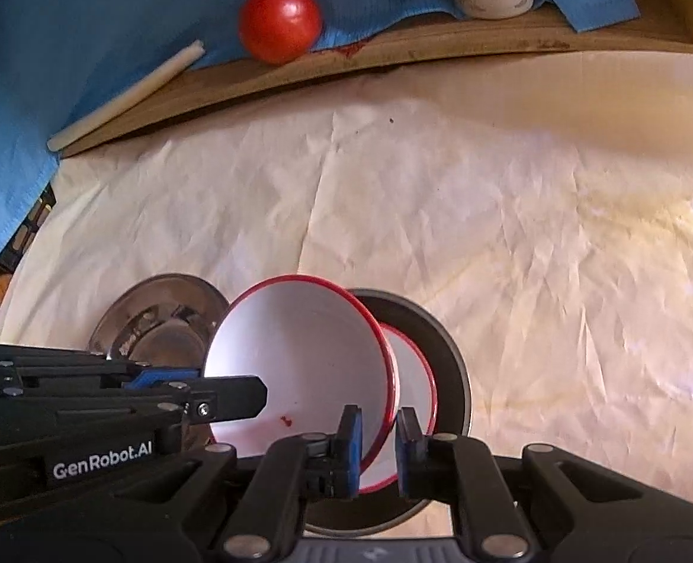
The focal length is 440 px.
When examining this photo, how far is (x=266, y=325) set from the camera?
0.542ft

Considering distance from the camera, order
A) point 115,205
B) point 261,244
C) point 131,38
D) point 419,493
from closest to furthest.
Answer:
point 419,493, point 261,244, point 131,38, point 115,205

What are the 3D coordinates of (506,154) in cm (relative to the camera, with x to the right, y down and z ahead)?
(11.8, -9.6, 30.1)

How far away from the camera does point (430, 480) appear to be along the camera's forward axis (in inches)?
3.56

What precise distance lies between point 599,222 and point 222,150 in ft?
1.13

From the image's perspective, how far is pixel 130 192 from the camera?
448 mm

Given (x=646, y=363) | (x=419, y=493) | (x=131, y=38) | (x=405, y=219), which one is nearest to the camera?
(x=419, y=493)

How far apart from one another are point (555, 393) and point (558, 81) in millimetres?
227

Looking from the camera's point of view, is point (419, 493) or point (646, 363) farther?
point (646, 363)

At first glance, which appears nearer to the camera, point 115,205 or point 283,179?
point 283,179

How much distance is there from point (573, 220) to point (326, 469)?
0.24 metres

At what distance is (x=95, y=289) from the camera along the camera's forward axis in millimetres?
386

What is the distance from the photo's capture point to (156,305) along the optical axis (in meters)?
0.32

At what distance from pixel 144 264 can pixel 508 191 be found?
31.9 cm

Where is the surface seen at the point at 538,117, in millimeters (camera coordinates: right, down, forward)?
(147, -130, 300)

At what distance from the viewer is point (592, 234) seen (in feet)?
0.81

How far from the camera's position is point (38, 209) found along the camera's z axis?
0.49m

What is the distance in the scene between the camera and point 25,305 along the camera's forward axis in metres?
0.41

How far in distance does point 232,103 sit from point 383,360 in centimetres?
37.3

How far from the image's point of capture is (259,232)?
1.127 ft

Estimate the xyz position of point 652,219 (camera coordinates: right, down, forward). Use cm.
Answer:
(20.1, -4.5, 23.7)

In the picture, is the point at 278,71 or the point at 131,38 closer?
the point at 278,71

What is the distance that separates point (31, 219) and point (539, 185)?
596 millimetres
